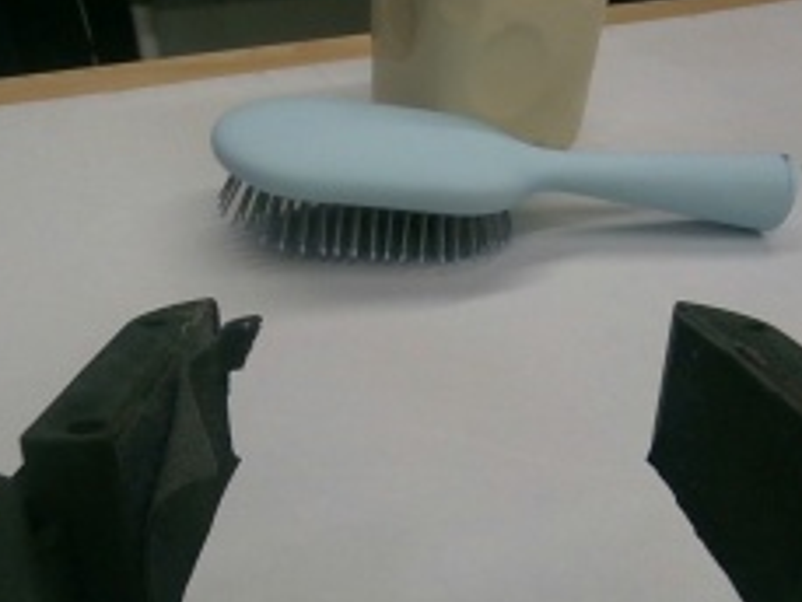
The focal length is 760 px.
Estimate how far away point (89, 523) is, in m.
0.08
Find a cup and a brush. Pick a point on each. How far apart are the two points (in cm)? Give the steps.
Cup: at (485, 47), depth ≈ 29.5 cm
Brush: at (365, 180), depth ≈ 25.8 cm
Gap in the image plane ≈ 7.7 cm
Depth gap = 29.5 − 25.8 = 3.7 cm
Total distance = √(gap in the image plane² + depth gap²) = √(7.7² + 3.7²) = 8.5 cm
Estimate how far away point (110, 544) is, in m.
0.08
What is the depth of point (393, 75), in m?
0.33
